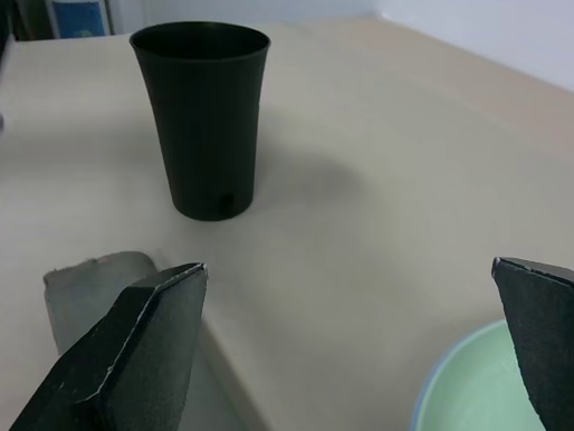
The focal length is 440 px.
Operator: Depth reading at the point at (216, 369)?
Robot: 207 mm.
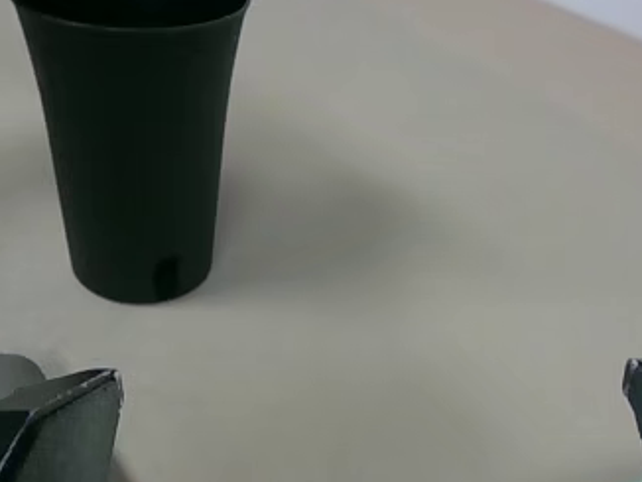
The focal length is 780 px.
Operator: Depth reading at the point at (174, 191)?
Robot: 275 mm.
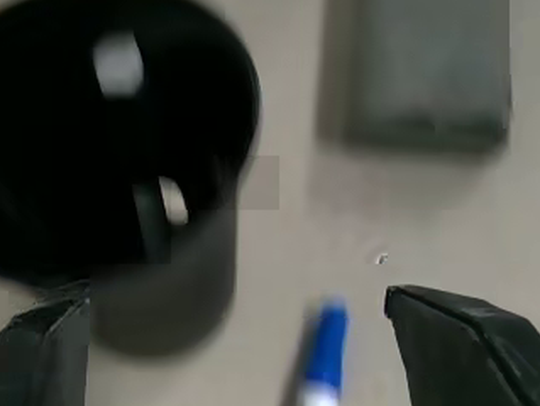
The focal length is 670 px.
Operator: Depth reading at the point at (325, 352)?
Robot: 237 mm.
